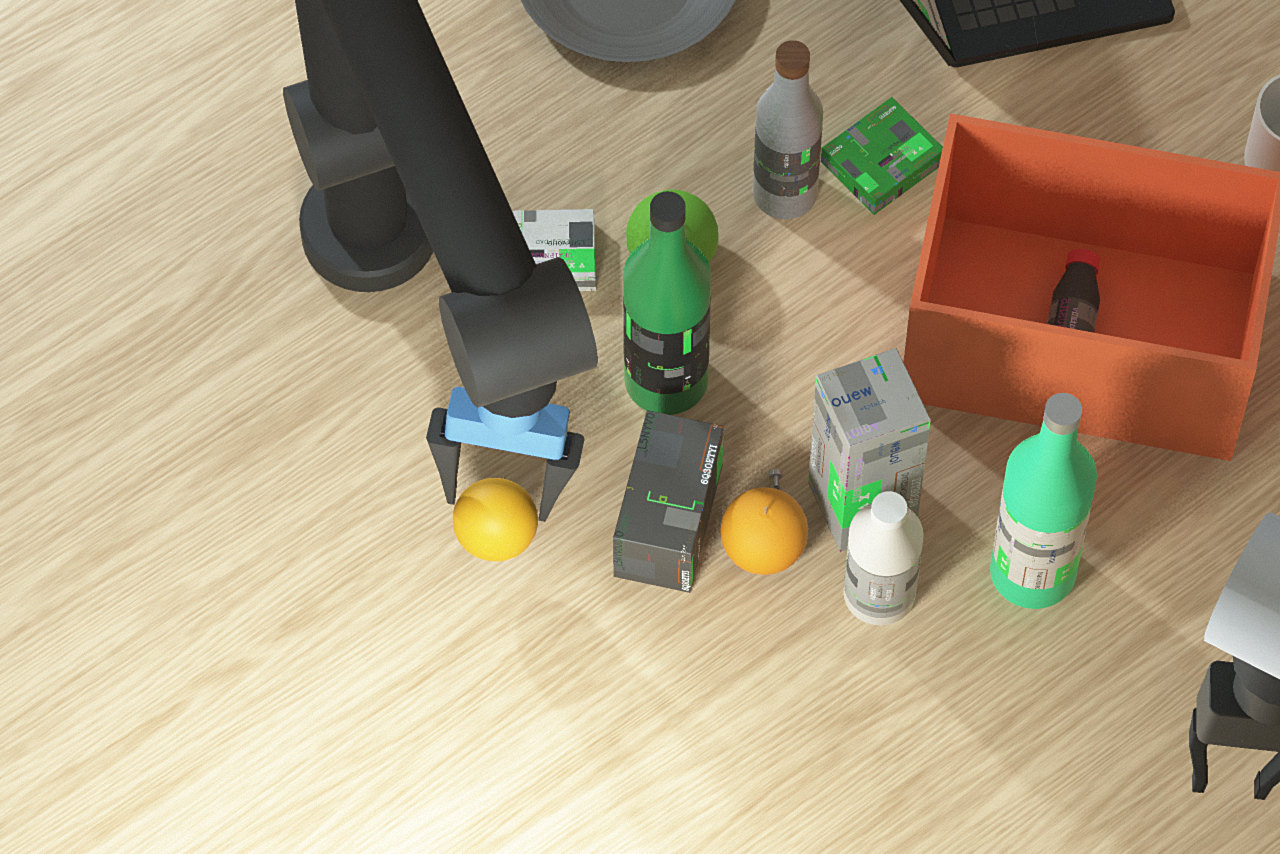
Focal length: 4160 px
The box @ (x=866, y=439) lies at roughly 3.48m from the camera.
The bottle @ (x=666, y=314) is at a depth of 3.56m.
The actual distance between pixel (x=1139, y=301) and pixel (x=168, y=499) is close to 0.89m.
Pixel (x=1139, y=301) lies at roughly 3.77m from the camera.
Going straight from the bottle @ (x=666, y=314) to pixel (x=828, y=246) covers 0.29m.
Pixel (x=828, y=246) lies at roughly 3.80m from the camera.
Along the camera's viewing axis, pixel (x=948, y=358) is 3.64m out.
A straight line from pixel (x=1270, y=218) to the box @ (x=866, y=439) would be 0.44m long.
